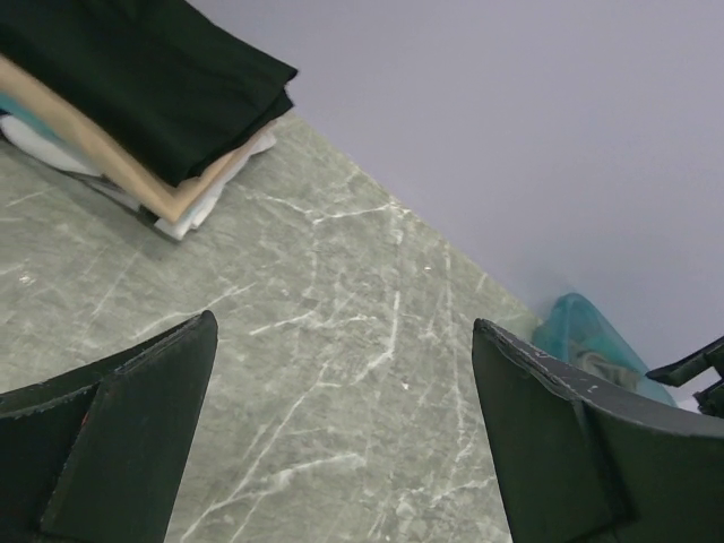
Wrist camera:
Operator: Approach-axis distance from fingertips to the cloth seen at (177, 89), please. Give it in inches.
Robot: 10
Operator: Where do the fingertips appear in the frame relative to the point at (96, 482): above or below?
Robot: above
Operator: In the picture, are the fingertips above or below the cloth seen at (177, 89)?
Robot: below
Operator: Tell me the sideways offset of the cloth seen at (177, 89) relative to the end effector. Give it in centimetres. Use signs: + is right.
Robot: -15
